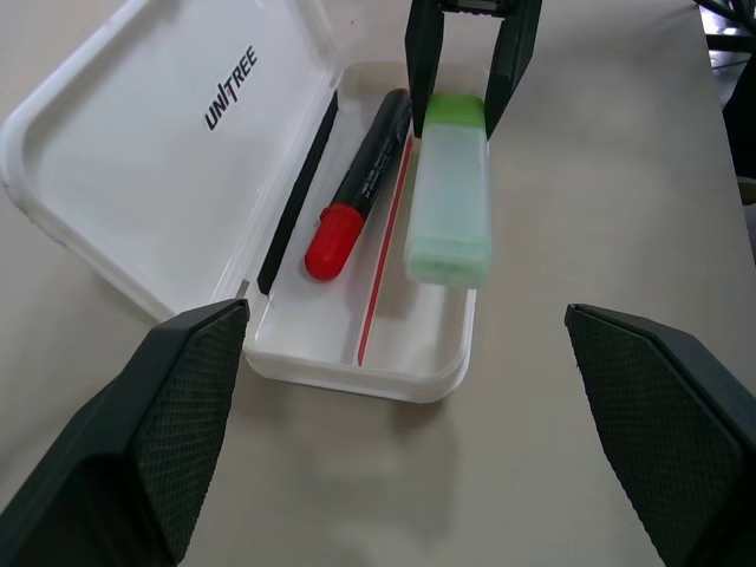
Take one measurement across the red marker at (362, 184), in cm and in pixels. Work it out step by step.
Real span ≈ 1.7 cm
Endpoints: (345, 176), (377, 192)
Span in the image = √((377 - 345)² + (192 - 176)²) = 36 px
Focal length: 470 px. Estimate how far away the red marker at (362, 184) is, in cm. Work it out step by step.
Distance = focal length × real span / span in the image = 470 × 1.7 / 36 = 22.2 cm
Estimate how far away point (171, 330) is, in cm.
7.5
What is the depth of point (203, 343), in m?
0.077
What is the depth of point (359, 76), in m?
0.263
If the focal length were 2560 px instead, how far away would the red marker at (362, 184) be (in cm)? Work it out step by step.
Distance = focal length × real span / span in the image = 2560 × 1.7 / 36 = 120.9 cm
